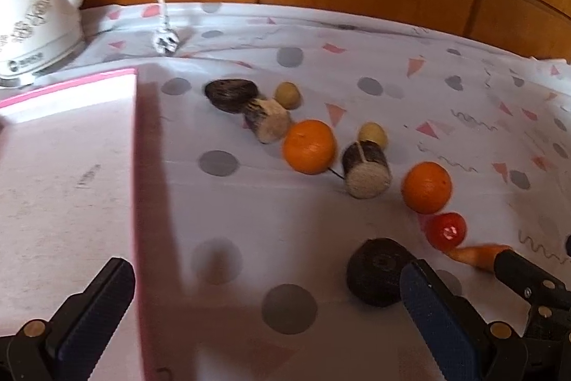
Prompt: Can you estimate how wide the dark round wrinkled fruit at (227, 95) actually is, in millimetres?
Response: ~31mm

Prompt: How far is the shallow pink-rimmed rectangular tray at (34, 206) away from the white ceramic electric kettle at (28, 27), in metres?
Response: ~0.255m

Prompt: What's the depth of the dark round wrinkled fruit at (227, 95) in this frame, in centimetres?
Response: ~26.9cm

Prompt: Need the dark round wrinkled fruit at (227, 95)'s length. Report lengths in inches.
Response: ~1.8in

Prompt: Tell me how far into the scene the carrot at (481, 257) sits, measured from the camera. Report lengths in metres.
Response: ~0.181m

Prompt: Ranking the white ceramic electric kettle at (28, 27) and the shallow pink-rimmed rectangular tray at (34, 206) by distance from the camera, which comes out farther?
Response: the white ceramic electric kettle

